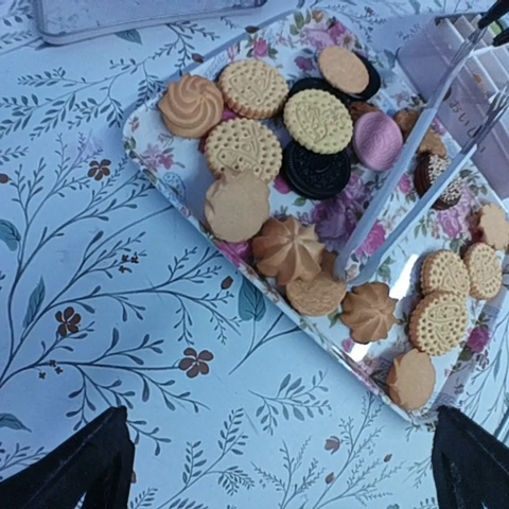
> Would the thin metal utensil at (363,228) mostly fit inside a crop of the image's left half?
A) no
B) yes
A)
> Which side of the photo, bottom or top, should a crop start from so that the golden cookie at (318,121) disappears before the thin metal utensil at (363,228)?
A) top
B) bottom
A)
